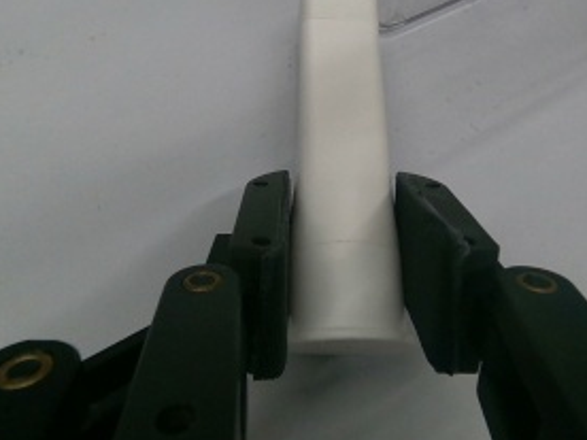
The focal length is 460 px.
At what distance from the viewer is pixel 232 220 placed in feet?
0.372

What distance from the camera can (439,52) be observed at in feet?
0.446

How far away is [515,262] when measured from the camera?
115 millimetres

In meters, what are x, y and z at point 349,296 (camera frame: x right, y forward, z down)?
(0.010, 0.082, 0.014)

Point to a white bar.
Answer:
[341, 166]

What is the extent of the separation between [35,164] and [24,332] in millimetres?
41

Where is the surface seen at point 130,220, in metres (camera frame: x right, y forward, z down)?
(-0.039, 0.112, 0.000)

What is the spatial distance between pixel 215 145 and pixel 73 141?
0.036m

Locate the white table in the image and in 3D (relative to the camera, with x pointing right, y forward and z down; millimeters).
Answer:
(20,113), at (-70, 119, -27)

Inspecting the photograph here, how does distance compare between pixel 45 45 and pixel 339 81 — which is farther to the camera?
pixel 45 45

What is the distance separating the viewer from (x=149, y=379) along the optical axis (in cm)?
5.1

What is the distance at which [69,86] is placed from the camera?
12.3 cm

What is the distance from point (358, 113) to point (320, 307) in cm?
4.5

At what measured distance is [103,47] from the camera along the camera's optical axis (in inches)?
5.02

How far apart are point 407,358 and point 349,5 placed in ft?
0.283

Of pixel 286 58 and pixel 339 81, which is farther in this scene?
pixel 286 58

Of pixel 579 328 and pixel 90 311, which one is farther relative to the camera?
pixel 90 311

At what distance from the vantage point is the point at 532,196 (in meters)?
0.122

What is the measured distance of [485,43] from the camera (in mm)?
139
